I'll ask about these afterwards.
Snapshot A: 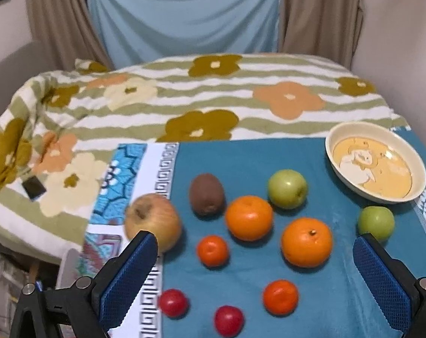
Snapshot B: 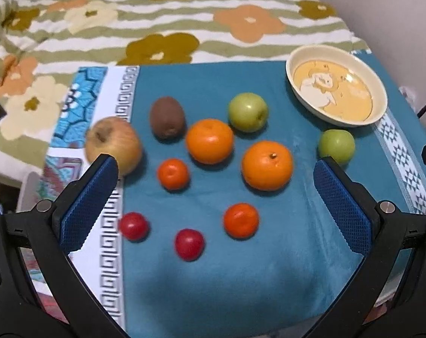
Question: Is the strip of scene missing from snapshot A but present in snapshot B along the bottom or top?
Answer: bottom

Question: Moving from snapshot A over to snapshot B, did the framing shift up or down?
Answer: down

